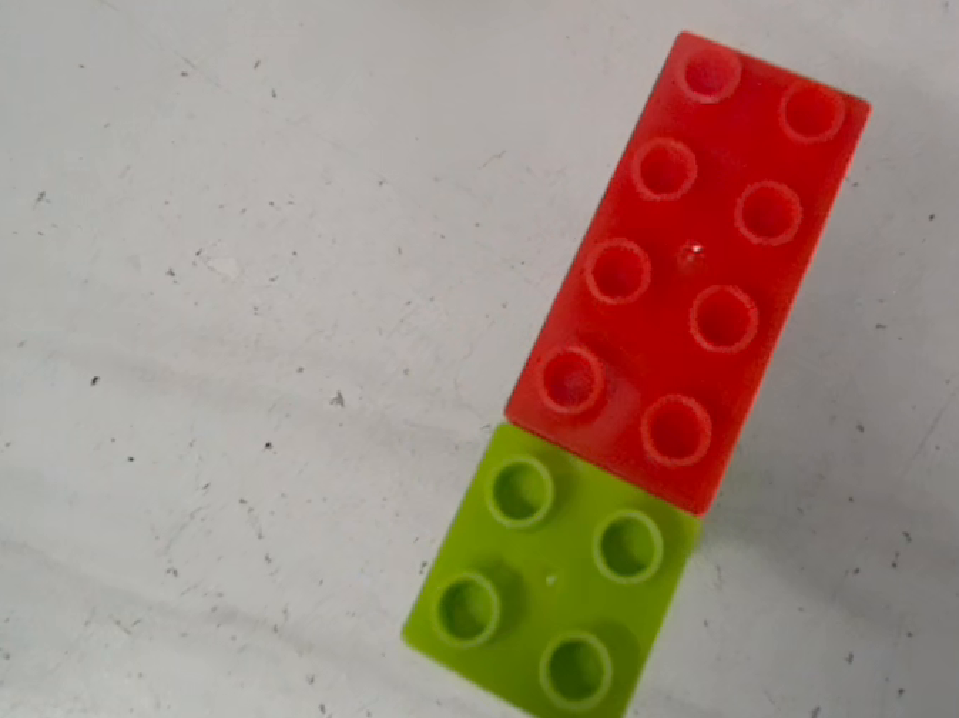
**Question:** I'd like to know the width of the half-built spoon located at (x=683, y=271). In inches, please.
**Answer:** Just about 1.2 inches.

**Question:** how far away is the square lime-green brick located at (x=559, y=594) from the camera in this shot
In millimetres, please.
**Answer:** The depth is 127 millimetres.

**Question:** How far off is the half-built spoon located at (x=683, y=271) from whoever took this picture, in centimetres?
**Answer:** 13.9 centimetres or so.

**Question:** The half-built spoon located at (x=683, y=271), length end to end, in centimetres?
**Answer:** I'd put the half-built spoon located at (x=683, y=271) at 9.3 centimetres.

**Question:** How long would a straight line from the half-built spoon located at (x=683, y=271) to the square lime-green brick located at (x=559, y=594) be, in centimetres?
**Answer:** The distance is about 4.6 centimetres.

